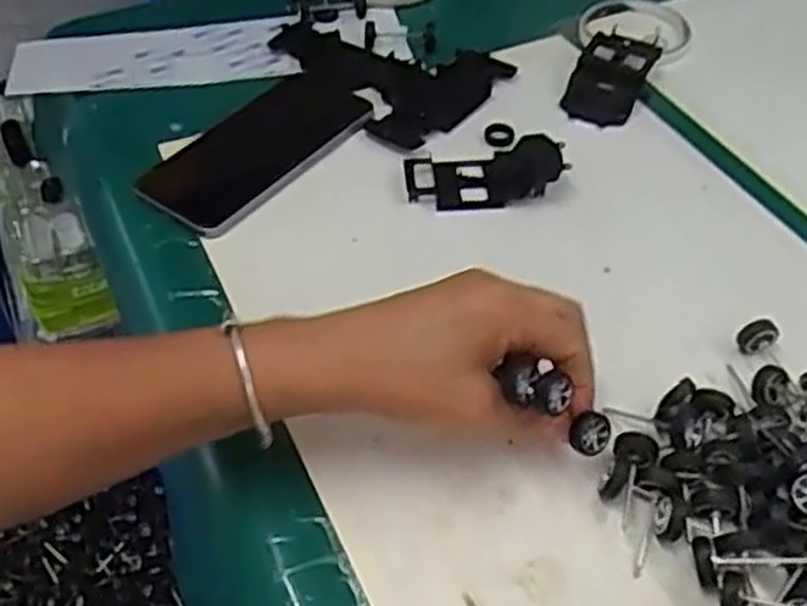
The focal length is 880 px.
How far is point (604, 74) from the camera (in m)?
0.601
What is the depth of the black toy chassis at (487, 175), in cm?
55.0
